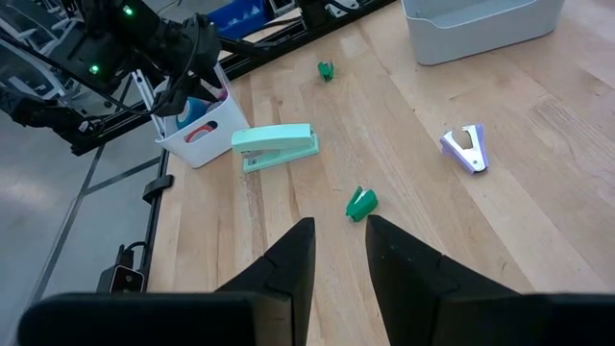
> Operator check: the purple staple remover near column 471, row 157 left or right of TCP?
Right.
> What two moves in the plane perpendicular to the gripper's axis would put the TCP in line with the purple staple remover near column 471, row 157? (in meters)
You'd move 0.163 m to the right and 0.043 m down.
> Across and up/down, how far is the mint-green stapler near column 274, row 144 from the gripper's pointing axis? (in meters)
To center the mint-green stapler near column 274, row 144 on the tool axis, the gripper moves 0.059 m to the left and 0.056 m down.
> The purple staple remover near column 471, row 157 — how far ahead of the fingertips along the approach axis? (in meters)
0.223 m.
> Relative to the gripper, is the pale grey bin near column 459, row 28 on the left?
No
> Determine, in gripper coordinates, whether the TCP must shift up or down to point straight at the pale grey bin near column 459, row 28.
In the end effector's frame, the vertical direction toward the pale grey bin near column 459, row 28 is up.
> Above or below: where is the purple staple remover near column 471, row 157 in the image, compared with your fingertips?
In the image, the purple staple remover near column 471, row 157 is above the fingertips.
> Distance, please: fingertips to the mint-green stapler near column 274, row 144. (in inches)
Distance is 13.0 in.
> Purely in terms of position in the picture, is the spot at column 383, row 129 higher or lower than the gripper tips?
In the picture, the spot at column 383, row 129 appears higher than the gripper tips.
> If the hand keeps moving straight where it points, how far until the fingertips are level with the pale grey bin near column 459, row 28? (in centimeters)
The pale grey bin near column 459, row 28: 35.2 cm.
